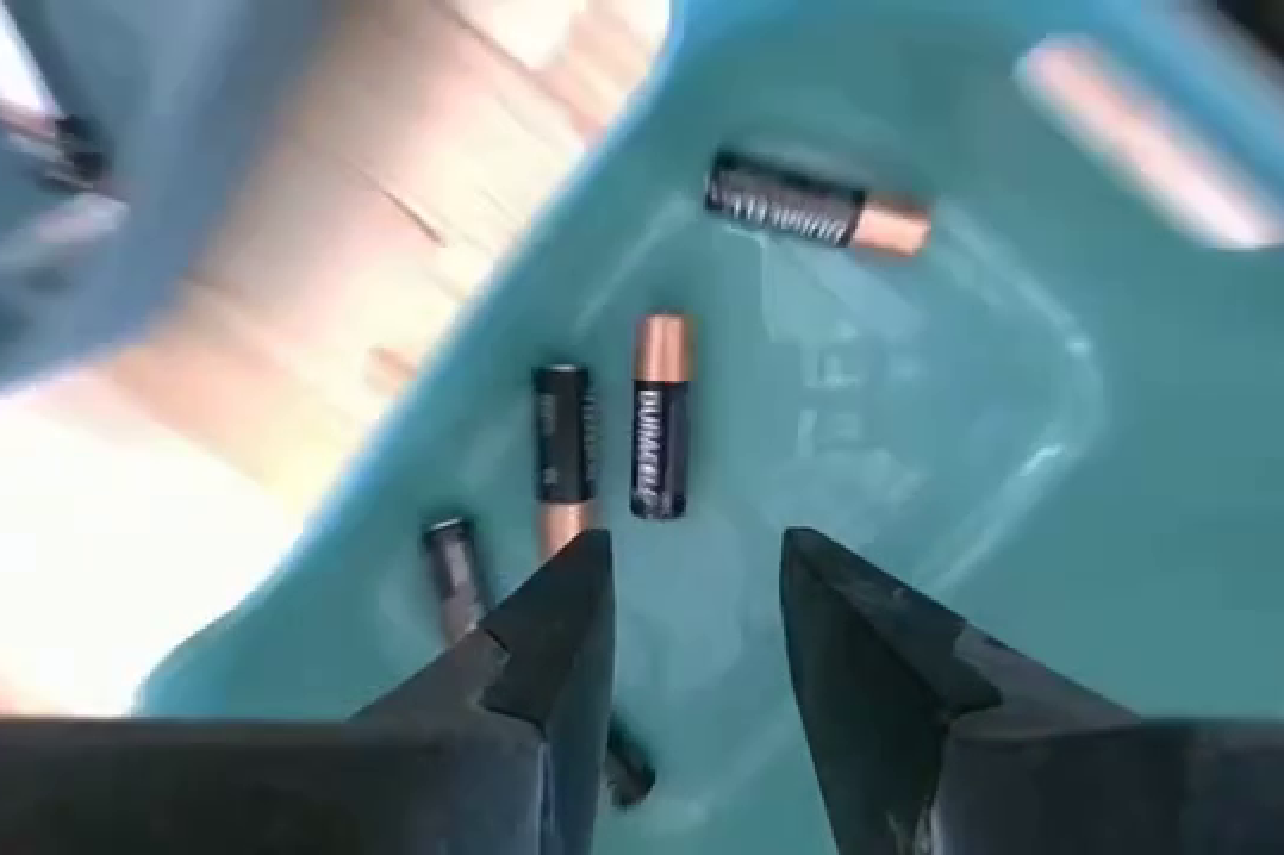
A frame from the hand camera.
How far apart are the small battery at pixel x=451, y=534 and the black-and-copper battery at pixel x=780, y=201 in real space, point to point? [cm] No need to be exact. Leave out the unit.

11

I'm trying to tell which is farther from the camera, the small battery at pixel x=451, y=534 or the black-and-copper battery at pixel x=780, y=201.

small battery

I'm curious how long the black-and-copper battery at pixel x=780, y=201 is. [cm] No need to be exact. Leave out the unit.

5

